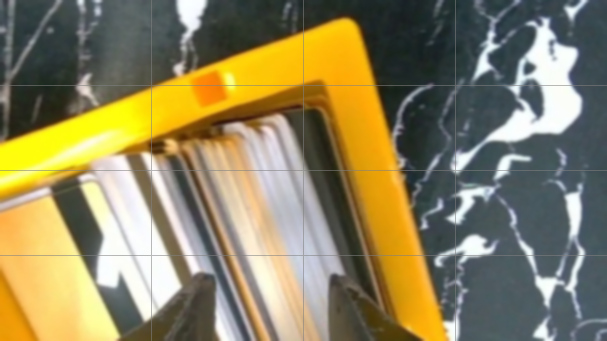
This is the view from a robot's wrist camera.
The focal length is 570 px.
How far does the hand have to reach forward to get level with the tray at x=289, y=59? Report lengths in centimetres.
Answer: 2.5
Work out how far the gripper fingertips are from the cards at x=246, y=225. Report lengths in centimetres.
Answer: 3.0
